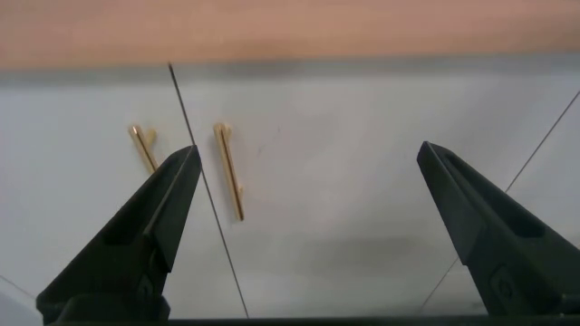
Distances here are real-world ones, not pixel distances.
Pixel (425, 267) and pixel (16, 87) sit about 23.9 inches from each other.
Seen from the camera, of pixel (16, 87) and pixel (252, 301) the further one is pixel (252, 301).
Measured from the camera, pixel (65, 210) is 13.6 inches away.
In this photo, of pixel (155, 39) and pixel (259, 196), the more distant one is pixel (259, 196).
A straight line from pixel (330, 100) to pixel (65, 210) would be 13.2 inches long.
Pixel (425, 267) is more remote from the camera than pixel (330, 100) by 10.7 inches.
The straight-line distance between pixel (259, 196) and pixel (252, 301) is 13.7 inches.
